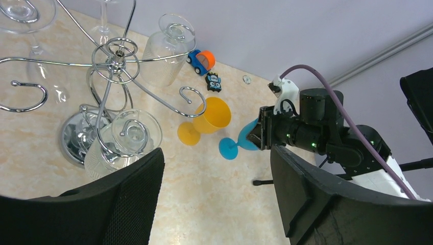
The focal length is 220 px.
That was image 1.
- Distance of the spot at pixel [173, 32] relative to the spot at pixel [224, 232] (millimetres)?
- 530mm
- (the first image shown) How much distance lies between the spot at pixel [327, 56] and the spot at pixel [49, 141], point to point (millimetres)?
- 933mm
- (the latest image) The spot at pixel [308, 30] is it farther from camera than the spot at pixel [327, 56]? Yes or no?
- no
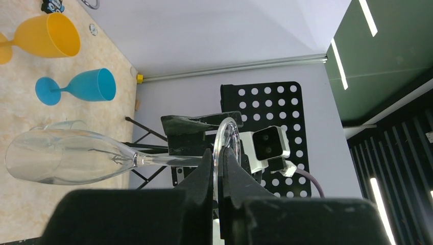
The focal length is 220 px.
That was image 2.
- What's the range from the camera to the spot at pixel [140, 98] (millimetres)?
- 1136mm
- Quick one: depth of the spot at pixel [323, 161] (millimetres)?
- 902mm
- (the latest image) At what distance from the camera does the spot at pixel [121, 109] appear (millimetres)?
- 931mm
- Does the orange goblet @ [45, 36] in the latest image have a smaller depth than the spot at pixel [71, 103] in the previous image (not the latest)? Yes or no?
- yes
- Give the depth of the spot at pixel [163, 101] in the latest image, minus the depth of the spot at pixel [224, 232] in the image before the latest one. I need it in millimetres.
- 504mm
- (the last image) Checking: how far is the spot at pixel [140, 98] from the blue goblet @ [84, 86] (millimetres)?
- 611mm
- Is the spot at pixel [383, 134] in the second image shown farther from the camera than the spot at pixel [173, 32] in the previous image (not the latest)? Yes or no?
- yes
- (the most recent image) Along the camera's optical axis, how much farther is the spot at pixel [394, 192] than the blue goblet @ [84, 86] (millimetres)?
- 1760mm
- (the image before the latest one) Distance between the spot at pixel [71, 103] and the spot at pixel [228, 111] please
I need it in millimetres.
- 380mm
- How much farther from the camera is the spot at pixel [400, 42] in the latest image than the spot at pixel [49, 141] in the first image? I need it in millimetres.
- 820mm
